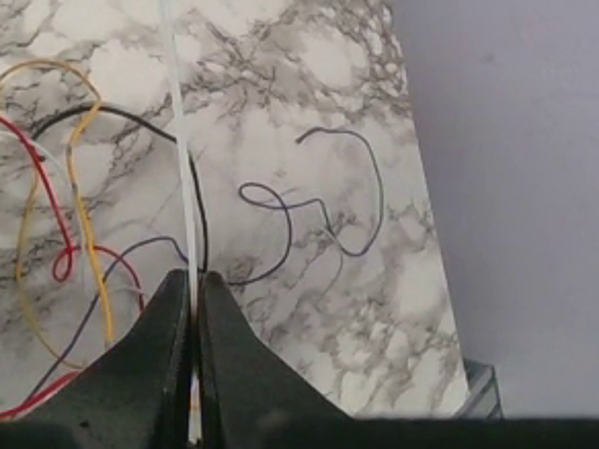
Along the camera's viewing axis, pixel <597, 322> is 82.5 cm out.
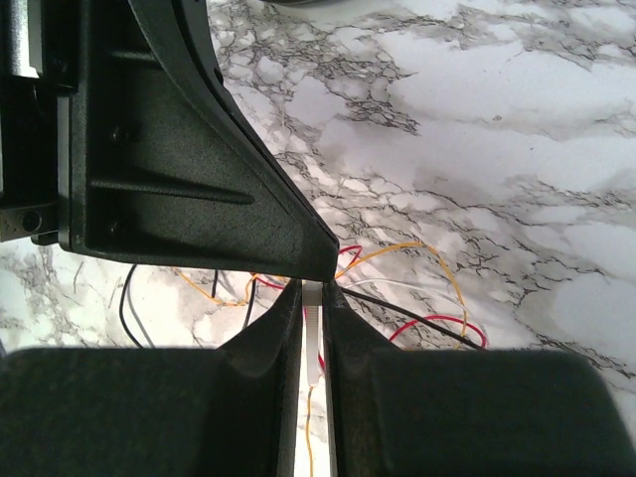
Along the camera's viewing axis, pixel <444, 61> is 30.6 cm out.
